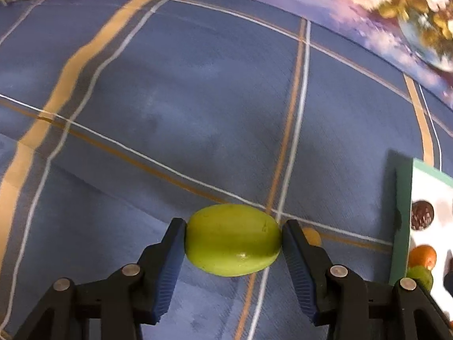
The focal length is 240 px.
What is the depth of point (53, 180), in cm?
16.0
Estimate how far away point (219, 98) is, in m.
0.218
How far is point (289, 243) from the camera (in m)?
0.103
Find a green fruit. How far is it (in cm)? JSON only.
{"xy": [234, 245], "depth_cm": 10.5}
